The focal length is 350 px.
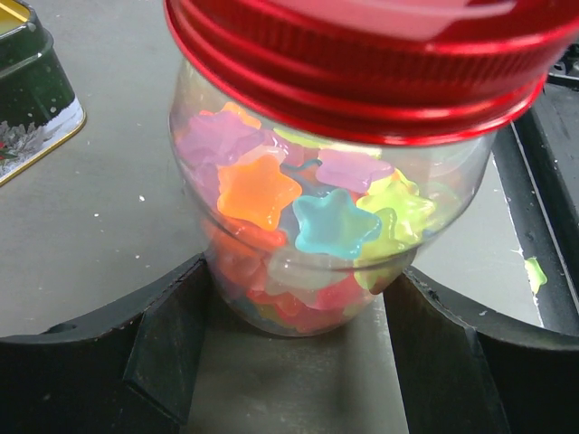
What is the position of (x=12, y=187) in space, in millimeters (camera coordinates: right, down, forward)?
(-129, -14, 160)

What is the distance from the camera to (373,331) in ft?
0.493

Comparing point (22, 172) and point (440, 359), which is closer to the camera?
point (440, 359)

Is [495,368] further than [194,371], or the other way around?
[194,371]

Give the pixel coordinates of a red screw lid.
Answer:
(361, 63)

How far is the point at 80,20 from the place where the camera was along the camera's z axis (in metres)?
0.226

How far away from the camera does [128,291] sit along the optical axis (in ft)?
0.471

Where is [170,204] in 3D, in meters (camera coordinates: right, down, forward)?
(-0.059, -0.006, 0.167)

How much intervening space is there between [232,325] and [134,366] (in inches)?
2.61

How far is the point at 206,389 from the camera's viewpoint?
130 mm

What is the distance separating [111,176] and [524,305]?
0.208 meters

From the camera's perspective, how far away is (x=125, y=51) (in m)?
0.217

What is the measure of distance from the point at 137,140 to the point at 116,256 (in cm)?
6.6

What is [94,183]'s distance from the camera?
0.167m

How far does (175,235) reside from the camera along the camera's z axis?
0.524 ft

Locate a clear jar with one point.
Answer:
[298, 235]

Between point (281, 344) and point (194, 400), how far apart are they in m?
0.038

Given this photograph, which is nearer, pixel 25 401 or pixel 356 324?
pixel 25 401

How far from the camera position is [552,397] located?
2.10 inches
